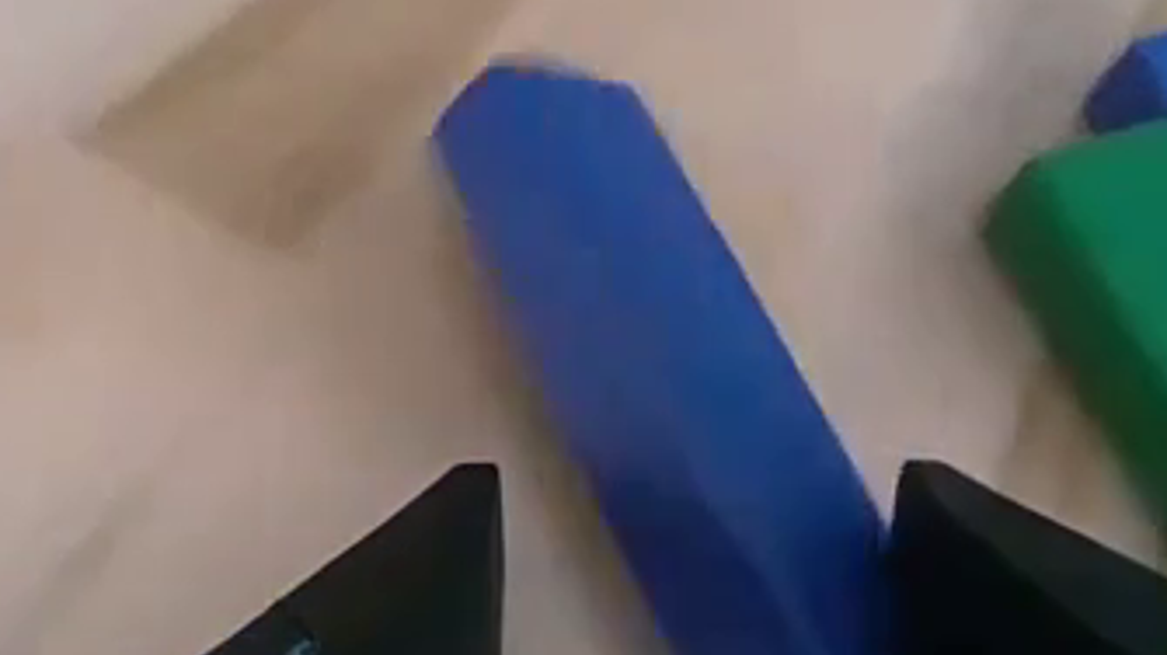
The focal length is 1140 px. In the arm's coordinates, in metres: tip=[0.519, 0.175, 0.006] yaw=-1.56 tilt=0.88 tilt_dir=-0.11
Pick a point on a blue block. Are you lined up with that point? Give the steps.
Blue block: at (670, 475)
Going straight down, the gripper lands at: (730, 510)
Error right in the image ≈ -0.007 m
Error up in the image ≈ 0.000 m
Image right, in the arm's axes = (cos(yaw), sin(yaw)) = (cos(-1.56), sin(-1.56)) = (0.011, -1.000)
Image up, in the arm's axes = (-sin(yaw), cos(yaw)) = (1.000, 0.011)
Move = error right × image right + error up × image up = -0.007 × (0.011, -1.000) + 0.000 × (1.000, 0.011) = (0.000, 0.007) m
Goal = tip + move = (0.519, 0.175) + (0.000, 0.007) = (0.519, 0.182) m
Length of the move = √(0.000² + 0.007²) = 0.007 m
Lined up (within 0.02 m)? 0.007 < 0.02, so yes
